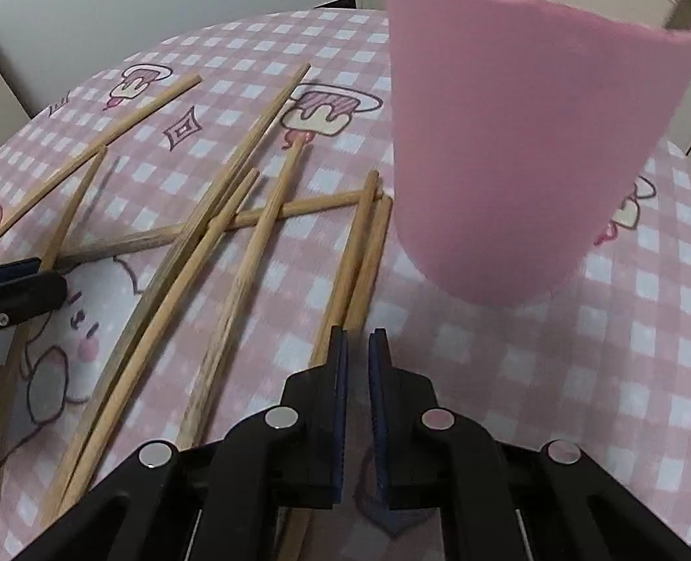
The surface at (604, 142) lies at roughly 2.6 in from the camera.
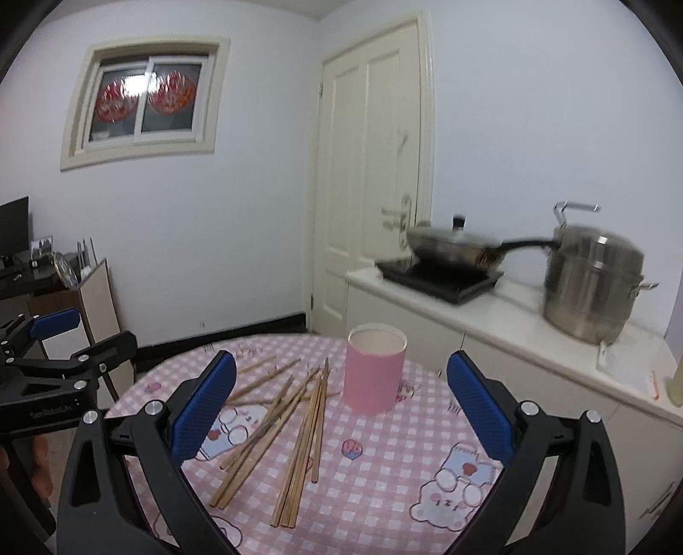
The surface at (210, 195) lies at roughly 55.5 in from the camera.
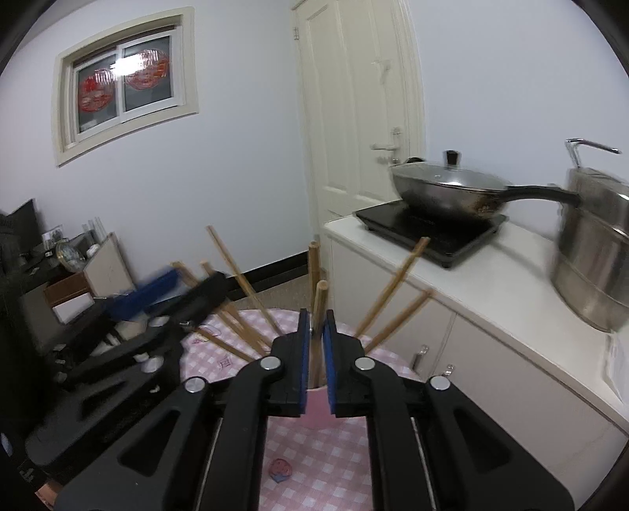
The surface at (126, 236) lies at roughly 48.6 in from the camera.
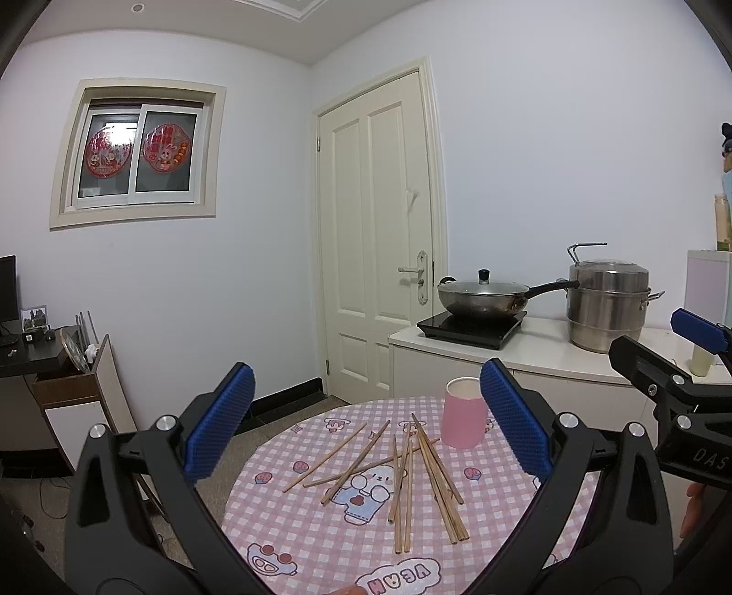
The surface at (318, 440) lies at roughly 18.3 in from the camera.
